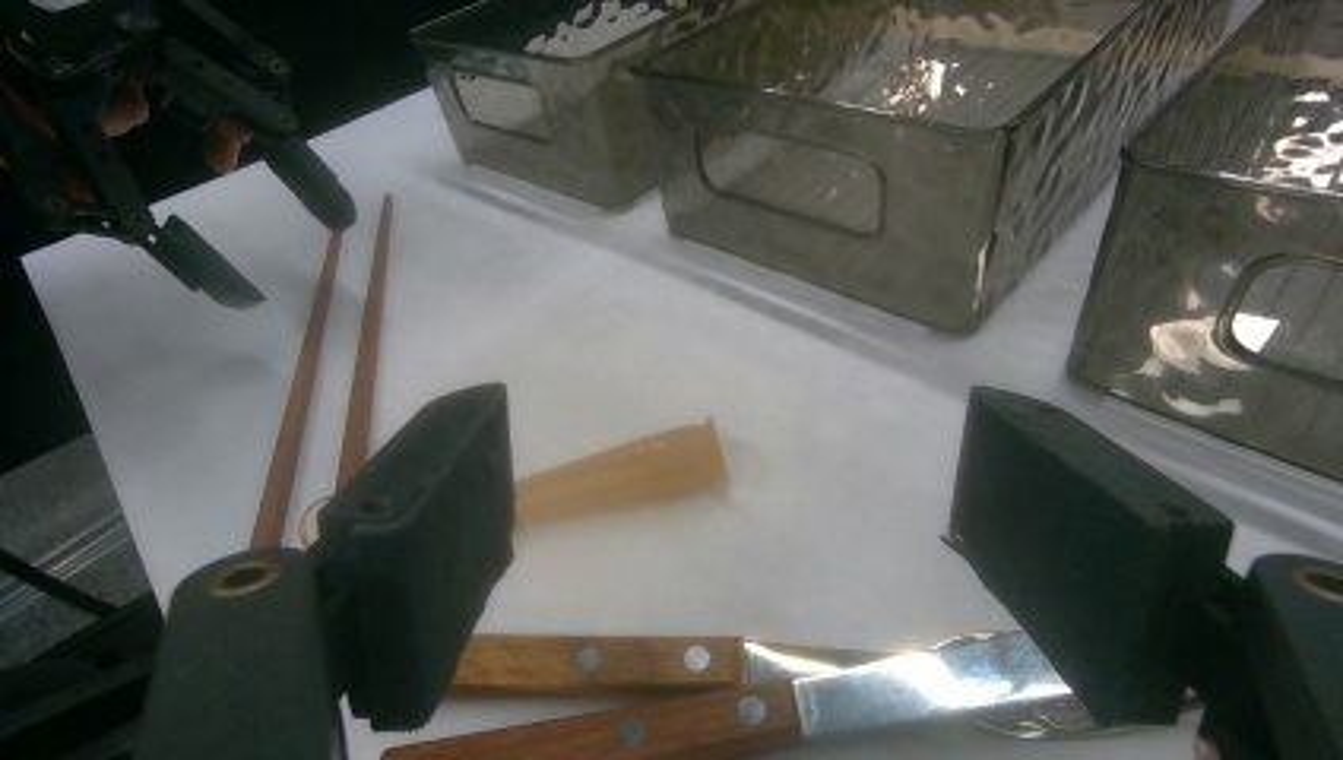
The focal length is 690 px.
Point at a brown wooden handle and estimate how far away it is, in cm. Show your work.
Position in the image: (511, 666)
Edges: (598, 638), (598, 691)
Apparent size = 691 - 638 = 53 px
True size ~ 1.2 cm
Distance from the camera = focal length * true size / apparent size = 690 * 1.2 / 53 = 15.6 cm
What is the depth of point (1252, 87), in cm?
26.0
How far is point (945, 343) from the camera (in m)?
0.242
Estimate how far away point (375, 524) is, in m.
0.065
